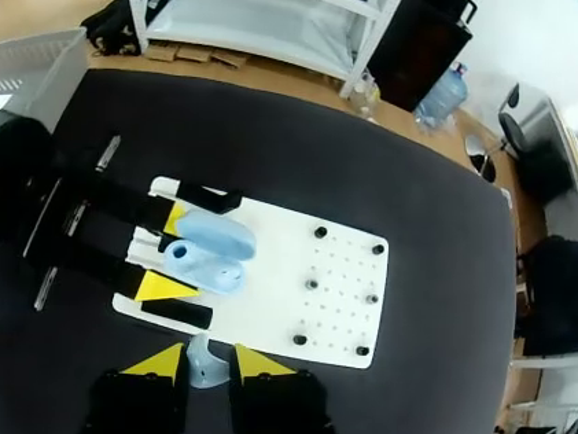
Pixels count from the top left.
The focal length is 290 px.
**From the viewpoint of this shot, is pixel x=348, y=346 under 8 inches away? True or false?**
False.

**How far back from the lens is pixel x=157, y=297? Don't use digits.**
Six inches.

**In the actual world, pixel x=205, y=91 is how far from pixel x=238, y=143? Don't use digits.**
Four inches.

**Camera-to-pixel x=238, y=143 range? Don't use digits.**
Fourteen inches.

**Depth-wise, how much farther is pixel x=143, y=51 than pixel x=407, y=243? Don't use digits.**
Thirty-five inches.

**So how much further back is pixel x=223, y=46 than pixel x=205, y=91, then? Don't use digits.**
Thirty-six inches.

